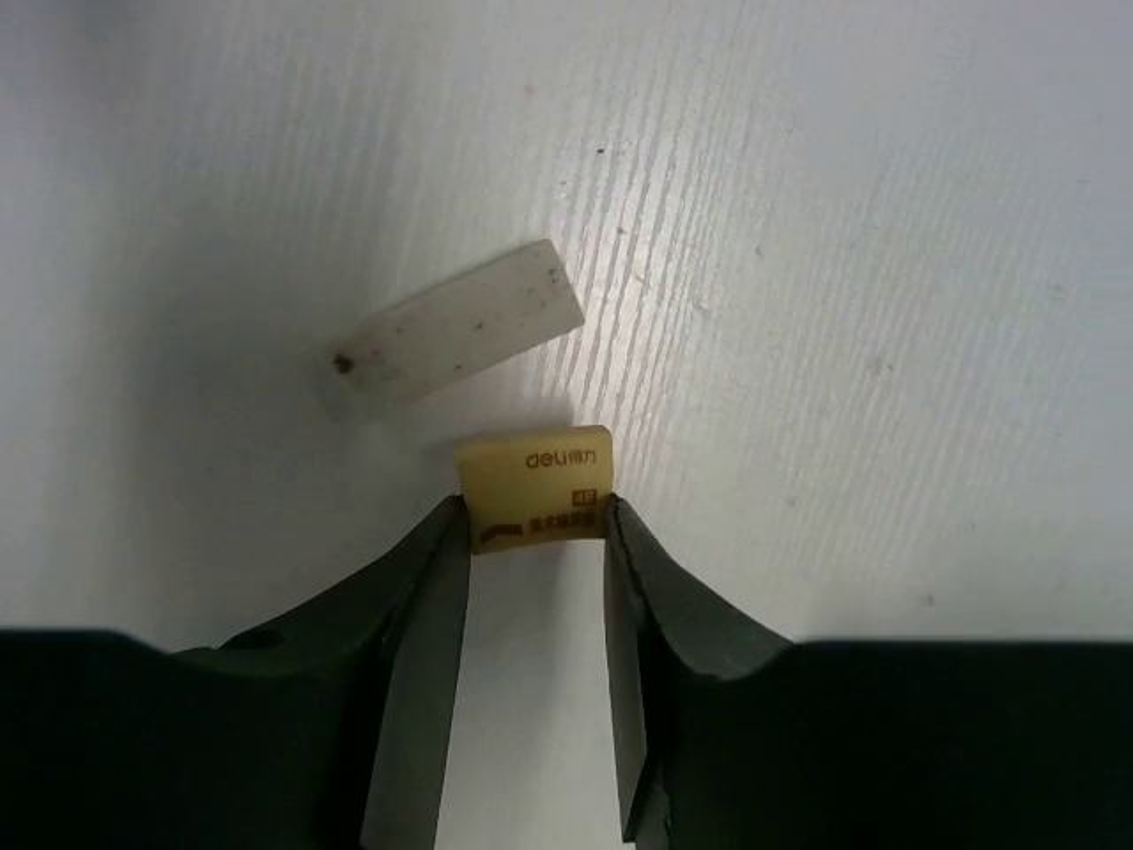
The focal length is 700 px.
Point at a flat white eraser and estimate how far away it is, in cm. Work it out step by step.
Pixel: (455, 330)
Endpoints: (321, 389), (568, 278)
Size in pixels = √((568 − 321)² + (389 − 278)²) = 271 px
Real size ≈ 6.1 cm
Distance = focal length × real size / size in pixels = 700 × 6.1 / 271 = 15.8 cm
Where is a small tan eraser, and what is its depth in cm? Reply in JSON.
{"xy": [535, 484], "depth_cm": 14.0}
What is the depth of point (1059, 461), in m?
0.194
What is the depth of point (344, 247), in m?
0.152
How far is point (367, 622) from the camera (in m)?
0.081
